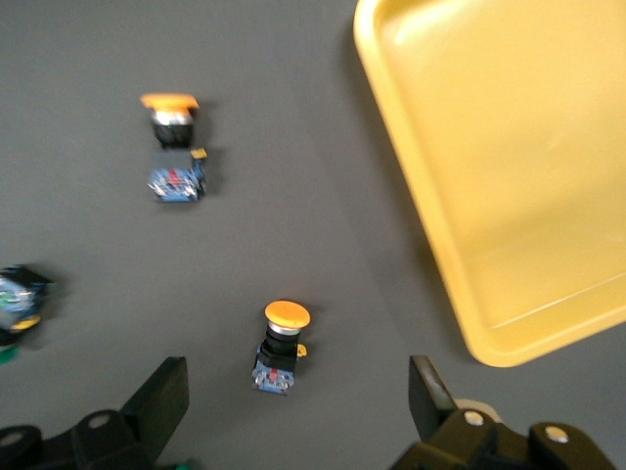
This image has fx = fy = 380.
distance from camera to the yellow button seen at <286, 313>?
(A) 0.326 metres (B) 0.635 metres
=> (A)
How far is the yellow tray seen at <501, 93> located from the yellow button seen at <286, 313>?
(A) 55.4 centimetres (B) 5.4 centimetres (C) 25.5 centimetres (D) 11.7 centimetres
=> (C)
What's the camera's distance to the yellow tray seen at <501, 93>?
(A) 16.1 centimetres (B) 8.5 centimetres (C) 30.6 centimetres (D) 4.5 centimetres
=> (C)
